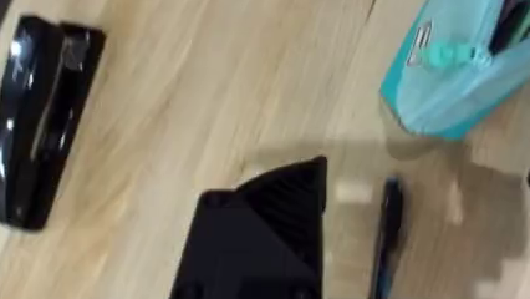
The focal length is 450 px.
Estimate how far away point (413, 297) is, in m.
0.353
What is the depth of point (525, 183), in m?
0.355
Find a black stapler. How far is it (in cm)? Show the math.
Pixel: (40, 116)
Edge pixels: (6, 223), (63, 22)
Size in the image = sqrt((63 - 6)^2 + (223 - 22)^2) = 209 px
True size: about 16.7 cm
Distance from the camera = focal length * true size / size in the image = 450 * 16.7 / 209 = 36.0 cm
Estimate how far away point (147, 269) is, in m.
0.376
